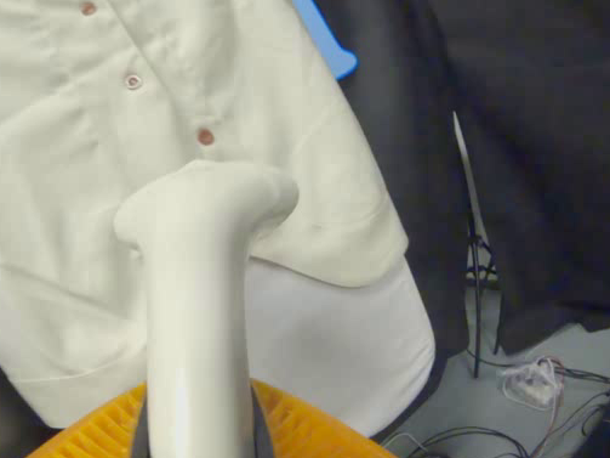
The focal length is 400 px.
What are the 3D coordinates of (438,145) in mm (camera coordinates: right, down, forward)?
(332, -224, 911)

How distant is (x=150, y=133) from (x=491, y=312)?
1323mm

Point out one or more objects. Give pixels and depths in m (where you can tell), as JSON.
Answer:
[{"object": "orange ribbed basket", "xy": [317, 440], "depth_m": 0.102}, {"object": "white panel", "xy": [341, 337], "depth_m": 0.347}, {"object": "cream short-sleeved shirt", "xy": [98, 118], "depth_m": 0.271}, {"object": "white power strip", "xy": [529, 385]}, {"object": "cream garment steamer", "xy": [195, 349], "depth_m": 0.110}]

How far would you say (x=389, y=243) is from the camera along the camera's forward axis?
14.24 inches

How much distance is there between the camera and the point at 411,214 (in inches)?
36.48

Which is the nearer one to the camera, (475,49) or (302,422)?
(302,422)

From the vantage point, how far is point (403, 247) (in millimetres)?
371

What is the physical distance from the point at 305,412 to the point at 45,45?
350mm

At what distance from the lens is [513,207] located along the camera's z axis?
0.907 metres

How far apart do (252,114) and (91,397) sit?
309 mm

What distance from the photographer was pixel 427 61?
848 millimetres

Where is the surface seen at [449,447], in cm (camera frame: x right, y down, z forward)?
(52.8, 79.7, 105.6)

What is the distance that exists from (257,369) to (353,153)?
22.6 cm

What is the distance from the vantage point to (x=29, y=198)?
24.6 centimetres

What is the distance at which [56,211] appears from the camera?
257 mm

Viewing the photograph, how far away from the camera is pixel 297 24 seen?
0.329 m

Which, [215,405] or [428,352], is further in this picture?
[428,352]

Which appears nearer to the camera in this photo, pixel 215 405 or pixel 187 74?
pixel 215 405
